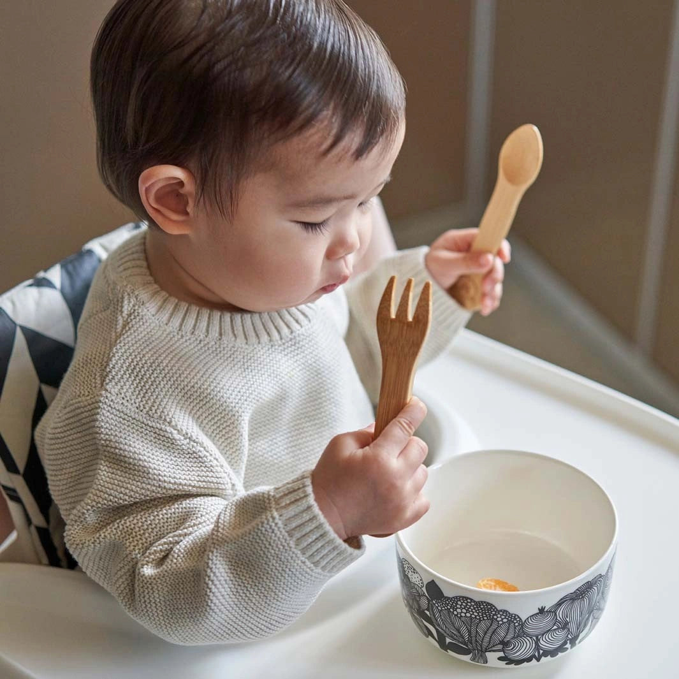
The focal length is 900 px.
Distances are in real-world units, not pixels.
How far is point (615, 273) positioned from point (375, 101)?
1.21m

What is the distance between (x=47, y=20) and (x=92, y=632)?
0.49 m

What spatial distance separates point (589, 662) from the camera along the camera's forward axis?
576 millimetres

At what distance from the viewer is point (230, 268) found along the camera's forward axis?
62 centimetres

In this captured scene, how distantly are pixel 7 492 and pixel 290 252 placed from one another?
0.95ft

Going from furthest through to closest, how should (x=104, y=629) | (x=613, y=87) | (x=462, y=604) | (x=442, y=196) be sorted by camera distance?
(x=442, y=196) → (x=613, y=87) → (x=104, y=629) → (x=462, y=604)

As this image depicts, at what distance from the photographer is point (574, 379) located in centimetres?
81

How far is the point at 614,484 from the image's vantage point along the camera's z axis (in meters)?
0.71

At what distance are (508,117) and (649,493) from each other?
133 cm

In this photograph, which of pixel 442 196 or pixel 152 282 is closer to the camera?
pixel 152 282

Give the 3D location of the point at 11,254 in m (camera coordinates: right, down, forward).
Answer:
(-0.30, -0.08, 0.82)

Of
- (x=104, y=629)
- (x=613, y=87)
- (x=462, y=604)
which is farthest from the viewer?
(x=613, y=87)

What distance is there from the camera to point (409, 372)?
0.56 metres

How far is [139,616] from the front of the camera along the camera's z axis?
576mm

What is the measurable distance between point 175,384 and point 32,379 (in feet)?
0.47

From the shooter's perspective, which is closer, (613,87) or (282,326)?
(282,326)

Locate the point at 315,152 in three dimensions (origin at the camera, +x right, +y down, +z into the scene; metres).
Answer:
(-0.01, -0.12, 0.56)

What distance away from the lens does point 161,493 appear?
58 centimetres

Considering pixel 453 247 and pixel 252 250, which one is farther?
pixel 453 247

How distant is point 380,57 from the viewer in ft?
1.93

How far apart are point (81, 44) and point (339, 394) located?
1.23ft

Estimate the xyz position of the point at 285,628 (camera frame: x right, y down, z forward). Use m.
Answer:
(-0.04, 0.19, 0.59)

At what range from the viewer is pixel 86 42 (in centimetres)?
78
